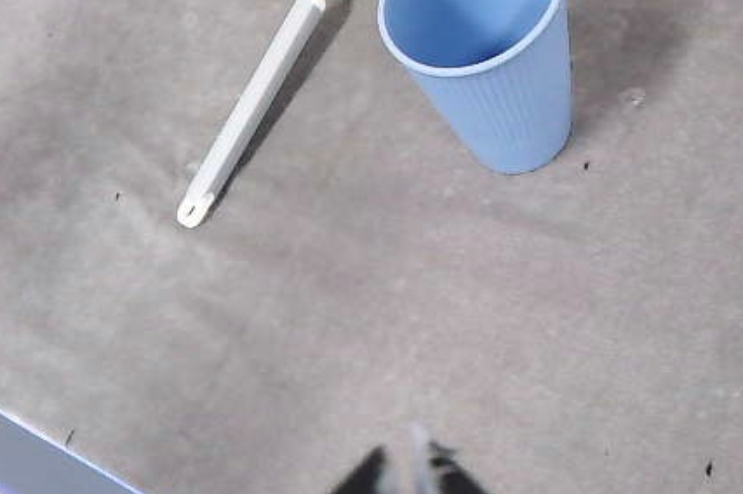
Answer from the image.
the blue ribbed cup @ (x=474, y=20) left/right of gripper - Right
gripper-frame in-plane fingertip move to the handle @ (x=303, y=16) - Left by 6.3 centimetres, then up by 6.8 centimetres
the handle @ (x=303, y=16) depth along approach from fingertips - 39.8 centimetres
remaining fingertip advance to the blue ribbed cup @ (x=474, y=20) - 29.8 centimetres
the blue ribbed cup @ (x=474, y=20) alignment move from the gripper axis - Right by 3.3 centimetres, then up by 6.8 centimetres
